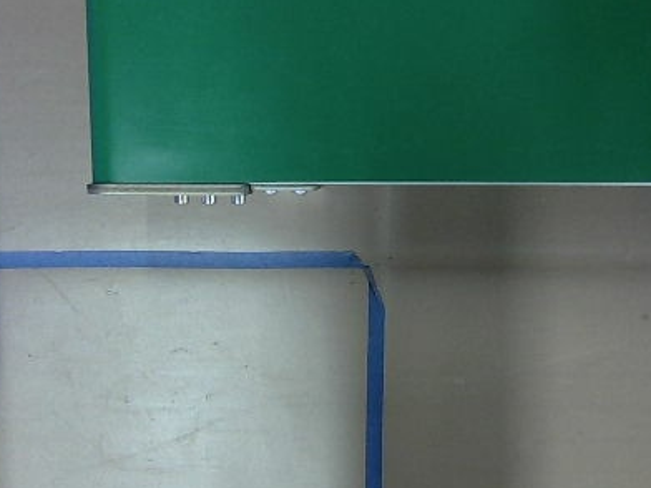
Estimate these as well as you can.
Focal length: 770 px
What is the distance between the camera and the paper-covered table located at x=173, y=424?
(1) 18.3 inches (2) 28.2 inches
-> 1
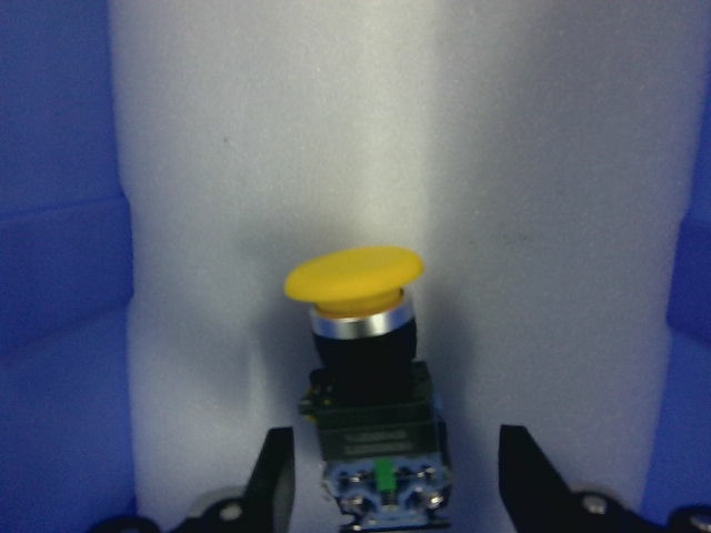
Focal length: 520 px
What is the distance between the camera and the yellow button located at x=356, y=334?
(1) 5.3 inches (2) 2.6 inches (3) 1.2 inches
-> 1
